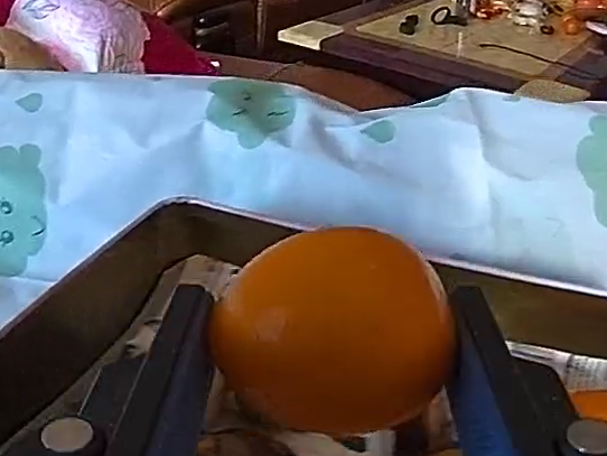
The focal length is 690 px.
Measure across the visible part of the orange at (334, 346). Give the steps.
Actual span ≈ 3.3 cm
Opposite edges: (311, 231), (352, 434)
Apparent span = √((352 − 311)² + (434 − 231)²) = 207 px
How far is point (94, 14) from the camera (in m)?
1.351
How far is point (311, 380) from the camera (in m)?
0.098
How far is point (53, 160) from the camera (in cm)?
30.3
